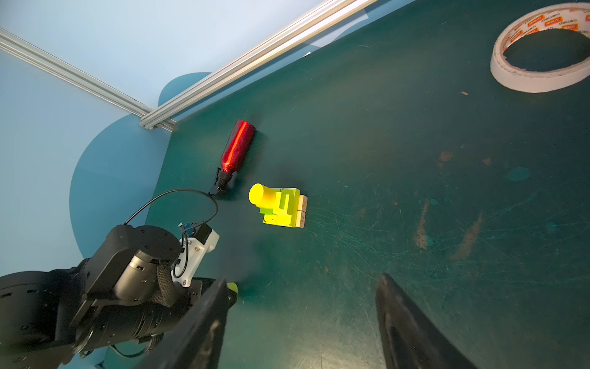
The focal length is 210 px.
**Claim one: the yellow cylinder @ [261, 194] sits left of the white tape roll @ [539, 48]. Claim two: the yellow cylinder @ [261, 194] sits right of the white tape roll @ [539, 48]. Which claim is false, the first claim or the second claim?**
the second claim

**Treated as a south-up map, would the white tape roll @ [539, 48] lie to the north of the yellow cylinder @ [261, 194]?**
no

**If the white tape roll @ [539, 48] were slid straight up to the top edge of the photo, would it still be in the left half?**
no

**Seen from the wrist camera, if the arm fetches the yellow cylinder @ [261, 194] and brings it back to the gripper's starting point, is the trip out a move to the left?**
yes

